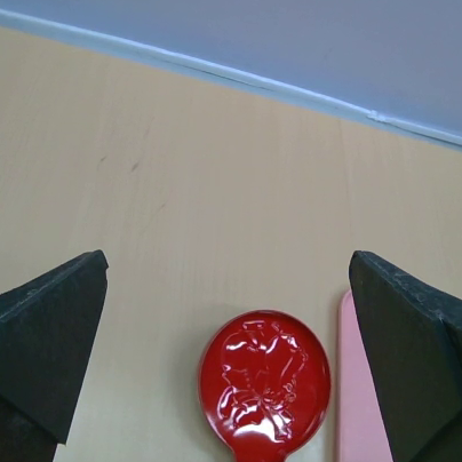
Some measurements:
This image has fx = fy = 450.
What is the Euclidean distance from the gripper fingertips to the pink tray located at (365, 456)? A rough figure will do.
32 cm.
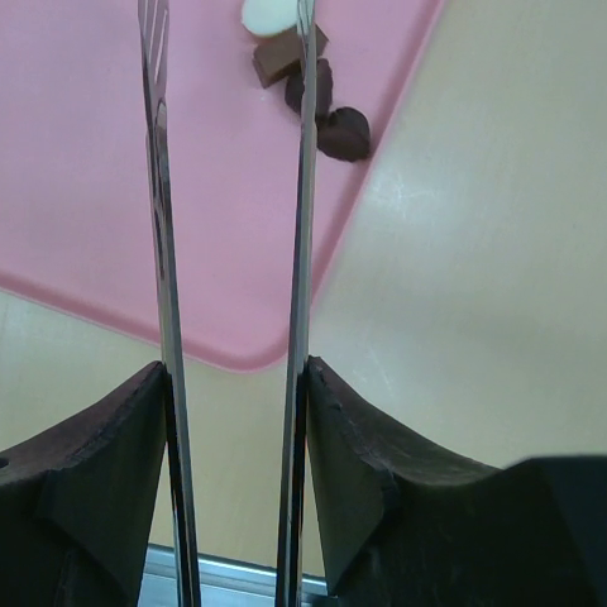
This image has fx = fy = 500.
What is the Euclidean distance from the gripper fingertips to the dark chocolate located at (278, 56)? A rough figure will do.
17 cm.
